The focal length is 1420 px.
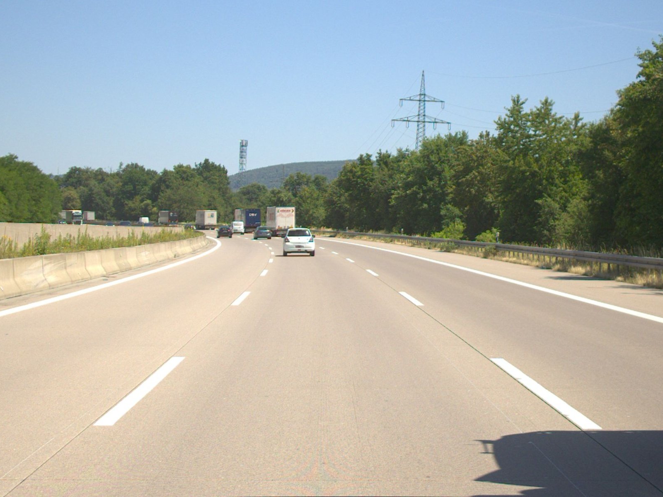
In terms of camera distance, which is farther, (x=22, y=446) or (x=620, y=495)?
(x=22, y=446)

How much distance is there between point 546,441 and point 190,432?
268 cm

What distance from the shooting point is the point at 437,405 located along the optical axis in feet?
41.3

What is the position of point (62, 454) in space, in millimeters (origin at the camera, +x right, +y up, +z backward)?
(-1840, -1403, -9740)

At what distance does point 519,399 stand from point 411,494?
4865 mm

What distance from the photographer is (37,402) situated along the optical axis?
1260cm

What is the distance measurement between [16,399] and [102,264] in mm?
31504

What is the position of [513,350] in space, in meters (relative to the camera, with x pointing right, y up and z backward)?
(2.35, -1.31, -18.32)

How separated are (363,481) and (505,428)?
286 cm

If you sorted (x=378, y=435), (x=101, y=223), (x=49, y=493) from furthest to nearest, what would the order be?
1. (x=101, y=223)
2. (x=378, y=435)
3. (x=49, y=493)

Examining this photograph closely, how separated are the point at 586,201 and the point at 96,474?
208 ft

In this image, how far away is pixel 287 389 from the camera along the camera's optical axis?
13828mm

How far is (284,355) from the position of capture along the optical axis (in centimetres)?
1741

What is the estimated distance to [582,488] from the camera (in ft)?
28.1

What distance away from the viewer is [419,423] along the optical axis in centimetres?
1141

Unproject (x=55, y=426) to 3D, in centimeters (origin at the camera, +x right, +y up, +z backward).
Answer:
(-214, -138, -1105)

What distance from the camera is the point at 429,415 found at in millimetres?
11887

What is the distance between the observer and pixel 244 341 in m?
19.6

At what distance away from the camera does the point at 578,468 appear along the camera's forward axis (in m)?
9.32

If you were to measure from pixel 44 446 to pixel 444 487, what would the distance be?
316 cm

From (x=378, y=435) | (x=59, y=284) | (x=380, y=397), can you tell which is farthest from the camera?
(x=59, y=284)

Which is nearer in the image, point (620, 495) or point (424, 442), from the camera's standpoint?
point (620, 495)
